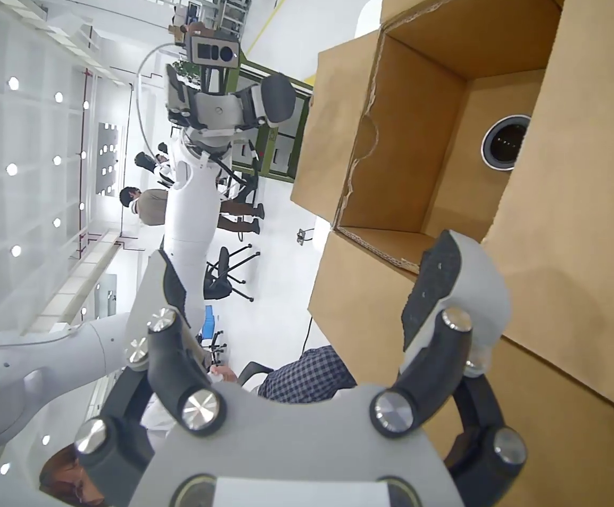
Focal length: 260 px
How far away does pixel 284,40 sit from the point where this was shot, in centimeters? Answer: about 287.4 cm
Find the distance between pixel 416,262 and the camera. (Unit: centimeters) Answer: about 23.7 cm
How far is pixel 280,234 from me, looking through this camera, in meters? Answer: about 2.500 m
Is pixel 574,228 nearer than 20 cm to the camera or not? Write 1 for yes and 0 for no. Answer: 1
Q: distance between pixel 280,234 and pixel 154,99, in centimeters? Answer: about 479.2 cm
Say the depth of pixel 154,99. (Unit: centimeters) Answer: about 488.3 cm
